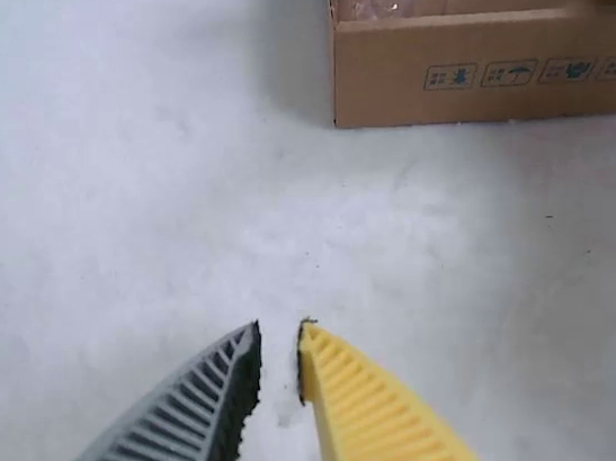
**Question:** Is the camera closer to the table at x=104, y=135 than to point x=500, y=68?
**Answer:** No

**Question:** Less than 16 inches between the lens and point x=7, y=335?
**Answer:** Yes

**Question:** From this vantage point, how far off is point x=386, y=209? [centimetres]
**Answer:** 20.6 centimetres

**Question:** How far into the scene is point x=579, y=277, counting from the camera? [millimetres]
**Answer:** 189 millimetres

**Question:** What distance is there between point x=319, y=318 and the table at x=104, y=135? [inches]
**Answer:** 5.2 inches

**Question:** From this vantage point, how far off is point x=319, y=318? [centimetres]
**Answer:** 18.5 centimetres

